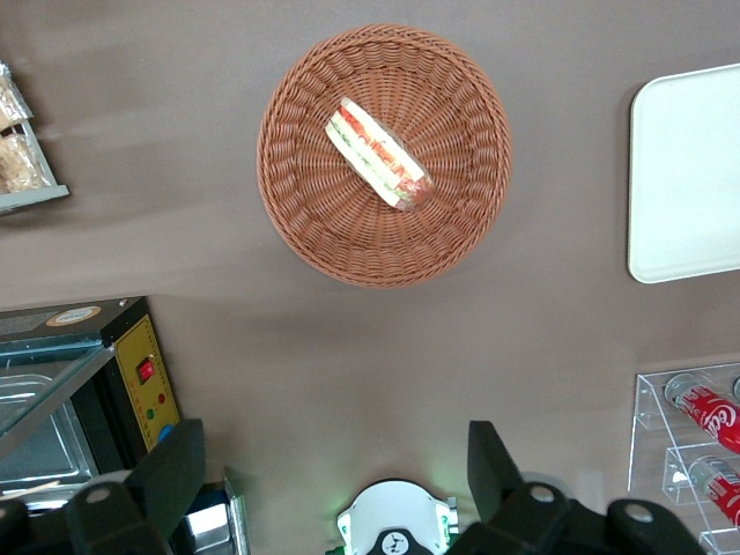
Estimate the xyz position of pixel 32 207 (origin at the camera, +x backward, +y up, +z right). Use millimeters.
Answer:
(-579, 99, -442)

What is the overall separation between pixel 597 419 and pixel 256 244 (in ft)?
1.918

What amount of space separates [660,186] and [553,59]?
0.221 metres

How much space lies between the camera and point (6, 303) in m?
0.621

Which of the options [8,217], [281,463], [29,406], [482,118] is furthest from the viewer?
[281,463]

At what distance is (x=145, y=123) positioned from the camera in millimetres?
549

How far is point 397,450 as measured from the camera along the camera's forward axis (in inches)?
28.17

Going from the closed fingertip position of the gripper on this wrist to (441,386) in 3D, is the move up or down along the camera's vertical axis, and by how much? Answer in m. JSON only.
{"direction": "down", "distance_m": 0.104}

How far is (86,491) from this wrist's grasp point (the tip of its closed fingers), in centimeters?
8.1

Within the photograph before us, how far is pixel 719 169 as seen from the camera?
579 millimetres

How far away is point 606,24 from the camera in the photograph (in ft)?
1.719

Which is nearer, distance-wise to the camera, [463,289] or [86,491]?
[86,491]

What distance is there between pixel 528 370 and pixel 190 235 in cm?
52.2

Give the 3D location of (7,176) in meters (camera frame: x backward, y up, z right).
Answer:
(-0.544, 0.131, -0.446)

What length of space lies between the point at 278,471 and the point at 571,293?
1.743ft

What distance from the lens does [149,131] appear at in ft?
1.810

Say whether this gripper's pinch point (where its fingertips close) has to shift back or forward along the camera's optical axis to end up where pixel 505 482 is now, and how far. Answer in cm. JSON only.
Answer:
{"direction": "back", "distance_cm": 5.1}

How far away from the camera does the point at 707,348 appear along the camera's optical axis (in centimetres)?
66.6

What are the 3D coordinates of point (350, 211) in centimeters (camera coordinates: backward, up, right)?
(-57.6, 9.3, -2.9)

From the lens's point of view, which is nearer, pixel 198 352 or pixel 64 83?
pixel 64 83

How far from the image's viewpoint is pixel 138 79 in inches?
20.97

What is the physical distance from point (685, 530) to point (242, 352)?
2.029 ft

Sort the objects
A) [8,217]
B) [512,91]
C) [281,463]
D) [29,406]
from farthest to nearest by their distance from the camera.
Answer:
1. [281,463]
2. [8,217]
3. [512,91]
4. [29,406]

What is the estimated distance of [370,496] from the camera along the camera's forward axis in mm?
703

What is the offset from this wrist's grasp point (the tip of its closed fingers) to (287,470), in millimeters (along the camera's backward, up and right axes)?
(-560, -250, -127)

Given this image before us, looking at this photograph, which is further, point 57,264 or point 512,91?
point 57,264

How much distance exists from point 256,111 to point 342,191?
0.466 feet
